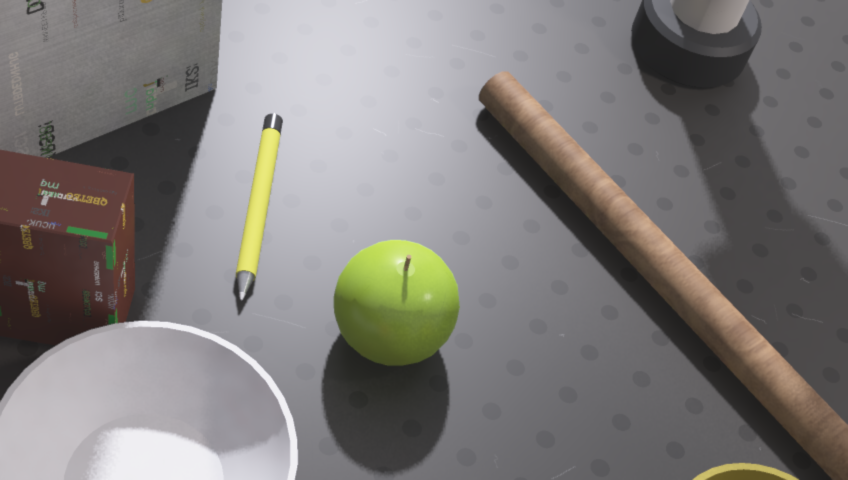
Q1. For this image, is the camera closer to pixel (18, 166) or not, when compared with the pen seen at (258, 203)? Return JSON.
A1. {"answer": true}

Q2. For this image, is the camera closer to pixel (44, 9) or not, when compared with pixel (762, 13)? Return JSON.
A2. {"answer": true}

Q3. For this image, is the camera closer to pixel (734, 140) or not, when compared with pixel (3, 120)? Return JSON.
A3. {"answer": false}

